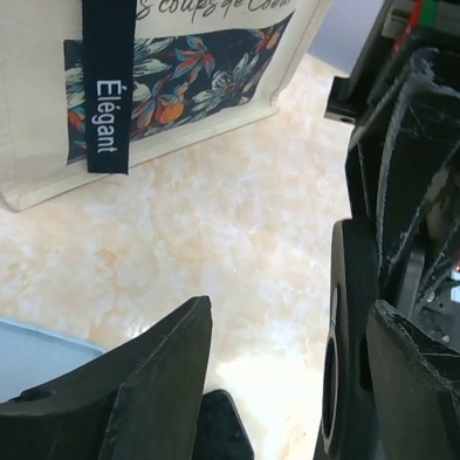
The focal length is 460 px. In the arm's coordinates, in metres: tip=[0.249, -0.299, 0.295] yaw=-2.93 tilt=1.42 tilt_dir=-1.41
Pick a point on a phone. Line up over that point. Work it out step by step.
Phone: pixel (224, 452)
Spot straight below the gripper: (167, 439)
Gap right in the picture ≈ 0.047 m
Gap up in the picture ≈ -0.008 m
Picture right, in the arm's axes = (cos(yaw), sin(yaw)) = (cos(-2.93), sin(-2.93)) = (-0.978, -0.210)
Picture up, in the arm's axes = (-sin(yaw), cos(yaw)) = (0.210, -0.978)
Move = gap right * picture right + gap up * picture up = 0.047 * (-0.978, -0.210) + (-0.008) * (0.210, -0.978) = (-0.048, -0.002) m
Target = tip + move = (0.249, -0.299) + (-0.048, -0.002) = (0.201, -0.301) m
Distance to move = sqrt((-0.048)^2 + (-0.002)^2) = 0.048 m
Already lined up (within 0.02 m)? 0.048 >= 0.02, so no
